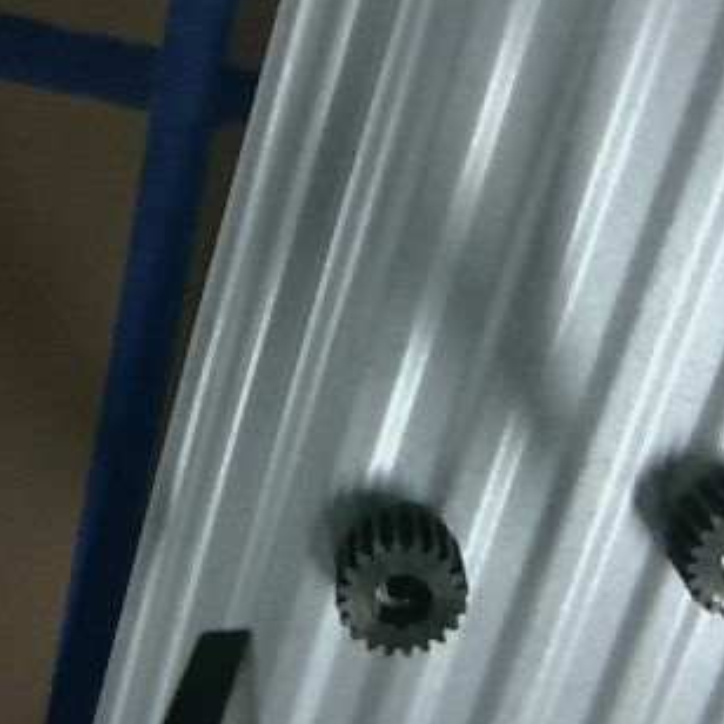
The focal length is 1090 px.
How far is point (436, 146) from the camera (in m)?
0.172
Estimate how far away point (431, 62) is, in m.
0.168
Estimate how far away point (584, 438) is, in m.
0.185
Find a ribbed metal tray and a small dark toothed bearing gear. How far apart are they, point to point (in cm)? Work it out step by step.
Ribbed metal tray: at (708, 104), depth: about 17.1 cm
Small dark toothed bearing gear: at (400, 574), depth: about 17.8 cm
Offset in the image plane: about 9.0 cm
Depth offset = 17.8 - 17.1 = 0.7 cm
Total distance = sqrt(offset in the image plane^2 + depth offset^2) = sqrt(9.0^2 + 0.7^2) = 9.0 cm
